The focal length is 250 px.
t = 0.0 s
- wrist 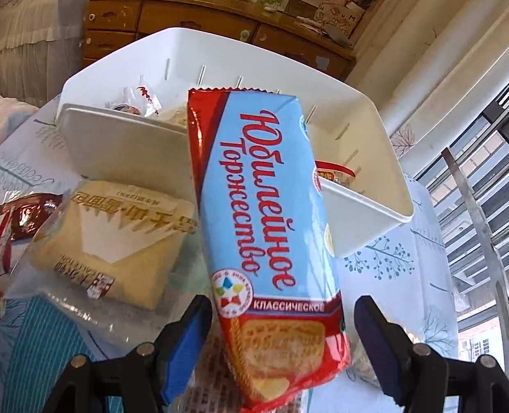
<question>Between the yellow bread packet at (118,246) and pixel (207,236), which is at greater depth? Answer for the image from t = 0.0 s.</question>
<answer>yellow bread packet at (118,246)</answer>
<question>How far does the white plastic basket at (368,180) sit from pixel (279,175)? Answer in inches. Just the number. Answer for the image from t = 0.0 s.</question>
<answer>7.4</answer>
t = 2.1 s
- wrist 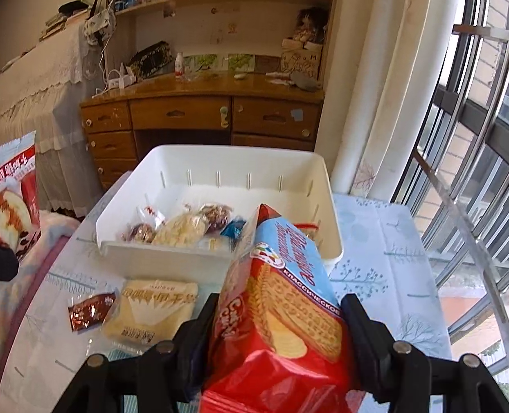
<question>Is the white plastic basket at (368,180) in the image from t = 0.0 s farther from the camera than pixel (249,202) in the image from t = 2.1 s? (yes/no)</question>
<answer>no</answer>
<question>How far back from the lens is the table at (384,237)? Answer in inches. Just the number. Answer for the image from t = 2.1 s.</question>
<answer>15.5</answer>
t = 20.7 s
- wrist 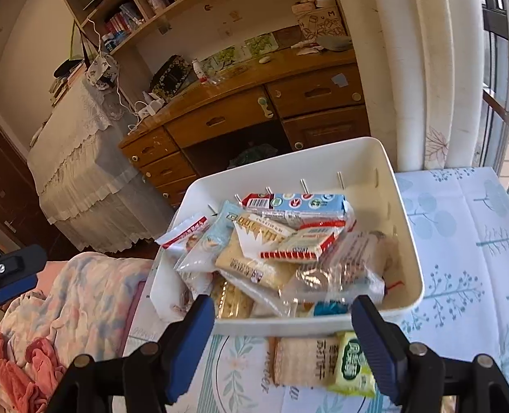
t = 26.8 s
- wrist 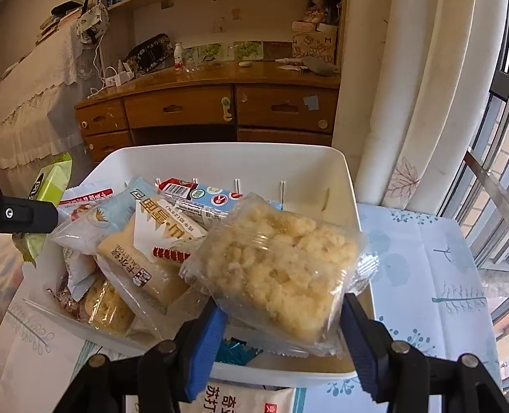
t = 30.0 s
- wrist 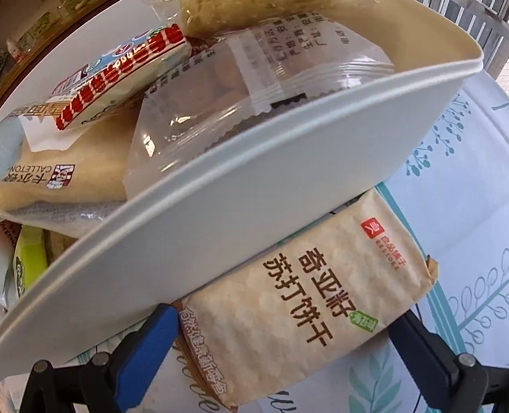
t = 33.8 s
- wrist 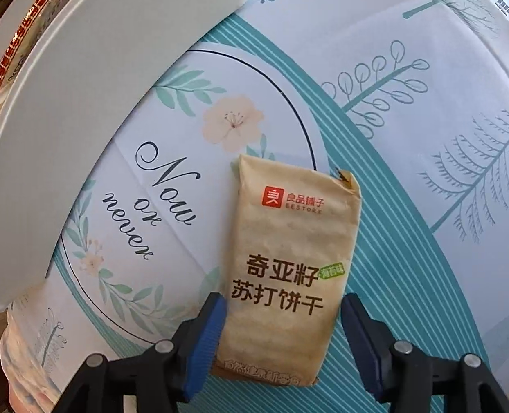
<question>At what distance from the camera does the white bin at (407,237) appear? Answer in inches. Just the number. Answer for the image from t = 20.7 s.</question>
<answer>8.2</answer>
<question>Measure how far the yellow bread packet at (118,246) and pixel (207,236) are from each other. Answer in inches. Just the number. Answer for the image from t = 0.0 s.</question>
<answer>2.8</answer>
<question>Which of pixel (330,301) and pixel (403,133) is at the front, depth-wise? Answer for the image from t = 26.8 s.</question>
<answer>pixel (330,301)</answer>
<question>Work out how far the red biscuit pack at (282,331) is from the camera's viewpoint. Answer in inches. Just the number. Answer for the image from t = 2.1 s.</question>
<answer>2.9</answer>
